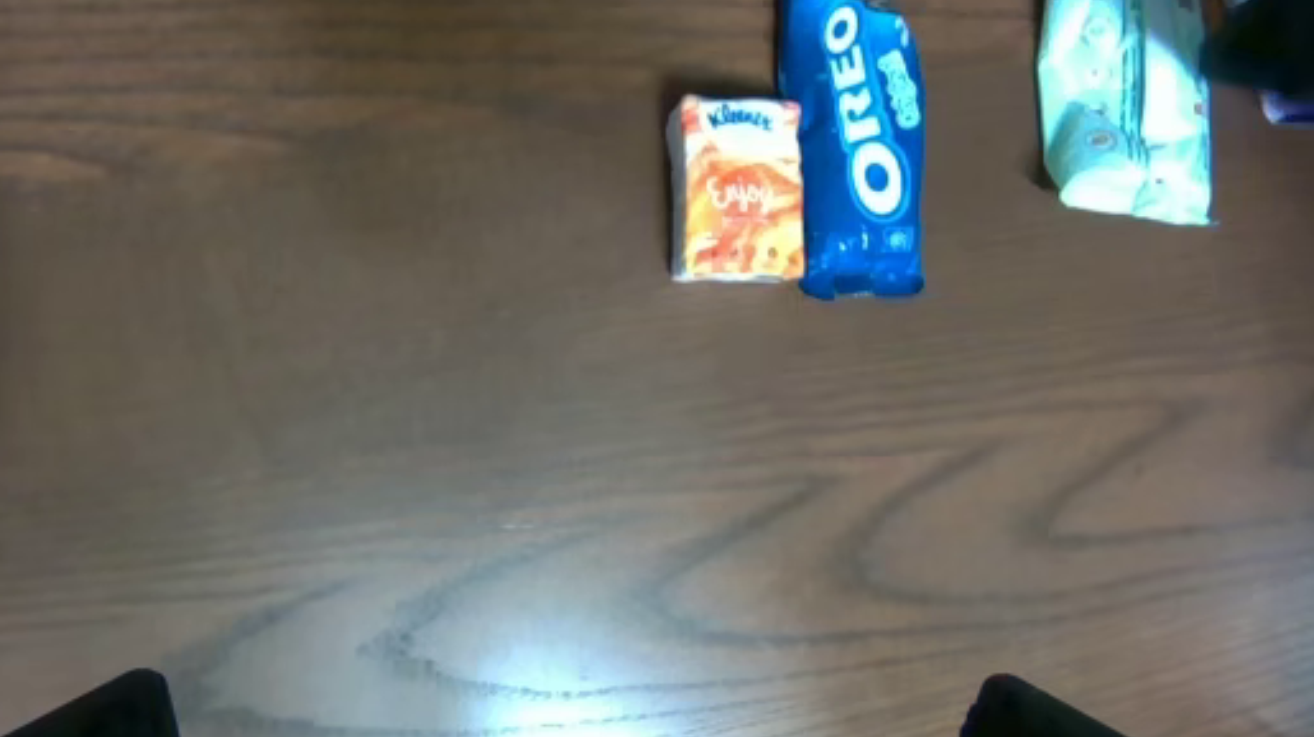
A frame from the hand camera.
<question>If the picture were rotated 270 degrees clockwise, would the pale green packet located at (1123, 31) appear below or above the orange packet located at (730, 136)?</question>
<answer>above</answer>
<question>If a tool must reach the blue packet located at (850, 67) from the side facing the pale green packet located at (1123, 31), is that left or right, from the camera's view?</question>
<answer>right</answer>
